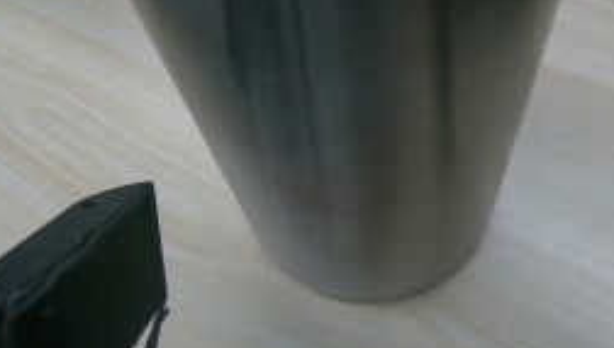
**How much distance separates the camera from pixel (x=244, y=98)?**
10.2 cm

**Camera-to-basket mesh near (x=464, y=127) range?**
not in the image

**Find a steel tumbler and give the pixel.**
(x=339, y=79)

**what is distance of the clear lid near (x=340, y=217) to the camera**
clear lid not visible

